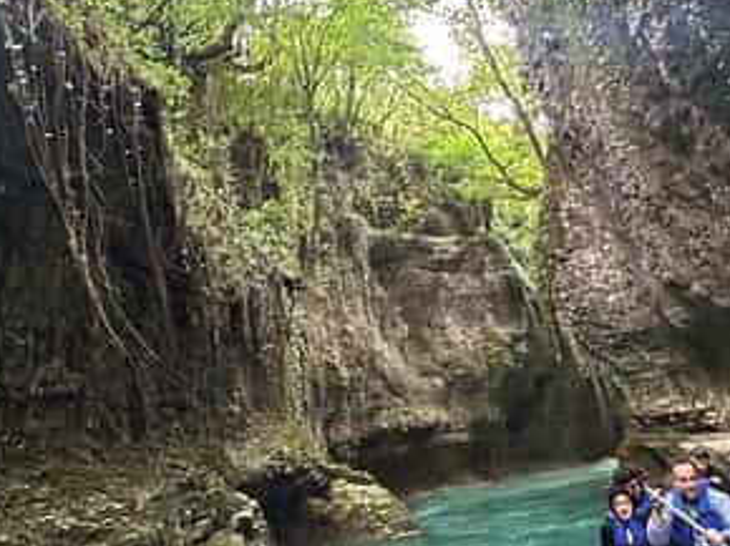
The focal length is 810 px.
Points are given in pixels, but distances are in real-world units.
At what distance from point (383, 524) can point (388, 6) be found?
10.2 meters

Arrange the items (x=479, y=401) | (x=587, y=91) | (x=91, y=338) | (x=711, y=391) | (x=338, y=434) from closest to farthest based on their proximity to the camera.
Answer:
1. (x=91, y=338)
2. (x=587, y=91)
3. (x=711, y=391)
4. (x=338, y=434)
5. (x=479, y=401)

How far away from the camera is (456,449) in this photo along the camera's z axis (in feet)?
70.3

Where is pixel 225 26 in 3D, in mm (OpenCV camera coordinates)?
(-2133, -3771, 11843)

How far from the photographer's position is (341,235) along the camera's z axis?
62.5 feet

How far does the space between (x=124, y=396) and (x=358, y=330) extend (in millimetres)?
12094

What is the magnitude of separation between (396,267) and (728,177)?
38.2 ft

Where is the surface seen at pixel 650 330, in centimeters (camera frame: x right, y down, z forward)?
(490, 93, 1432)

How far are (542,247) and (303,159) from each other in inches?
199

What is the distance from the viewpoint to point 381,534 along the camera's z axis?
1317cm

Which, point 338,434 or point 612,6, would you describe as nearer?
point 612,6

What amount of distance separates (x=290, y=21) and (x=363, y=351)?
811 cm

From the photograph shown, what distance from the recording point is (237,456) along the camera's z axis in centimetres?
1028

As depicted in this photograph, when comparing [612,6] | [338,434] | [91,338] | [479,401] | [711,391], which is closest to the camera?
[91,338]

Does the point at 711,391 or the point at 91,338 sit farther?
the point at 711,391

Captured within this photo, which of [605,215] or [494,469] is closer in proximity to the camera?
[605,215]

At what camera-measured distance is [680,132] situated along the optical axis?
411 inches

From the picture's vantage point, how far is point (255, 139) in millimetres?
14530

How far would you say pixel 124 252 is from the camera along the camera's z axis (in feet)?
24.2

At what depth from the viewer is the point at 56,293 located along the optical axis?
624cm

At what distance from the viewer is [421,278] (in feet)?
71.4

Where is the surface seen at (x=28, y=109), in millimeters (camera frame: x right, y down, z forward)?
(-2358, -1157, 5466)

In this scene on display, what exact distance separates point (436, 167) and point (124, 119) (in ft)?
57.6
